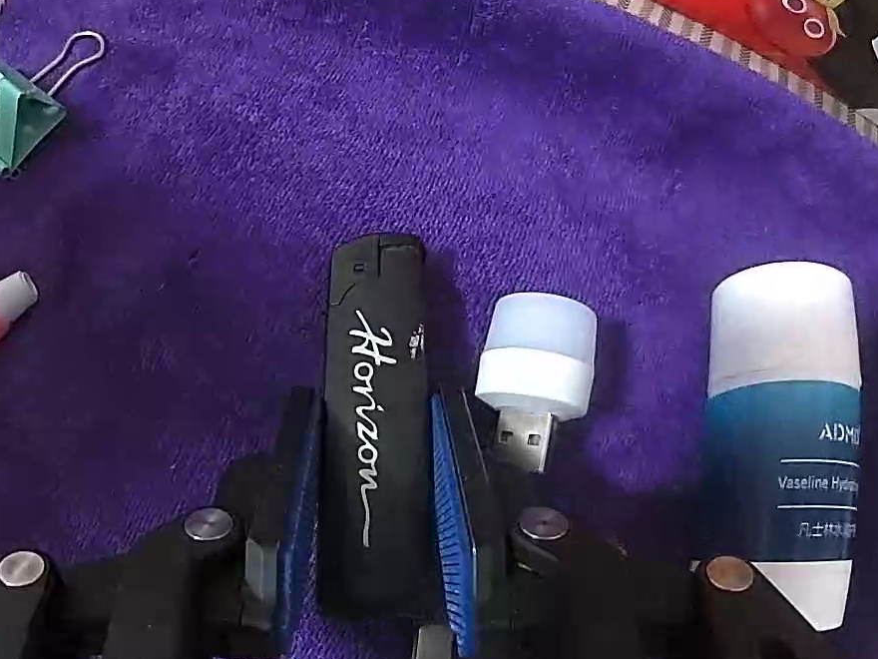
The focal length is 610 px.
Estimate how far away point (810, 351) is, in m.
0.096
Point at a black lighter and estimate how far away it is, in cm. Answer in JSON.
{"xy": [376, 410], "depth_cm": 11.5}
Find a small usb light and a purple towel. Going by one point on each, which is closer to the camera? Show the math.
Small usb light: pixel (531, 360), depth ≈ 11.1 cm
Purple towel: pixel (314, 71), depth ≈ 16.5 cm
Comparison: 11.1 < 16.5
Answer: small usb light
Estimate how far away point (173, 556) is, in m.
0.070
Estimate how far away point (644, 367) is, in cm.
12.9
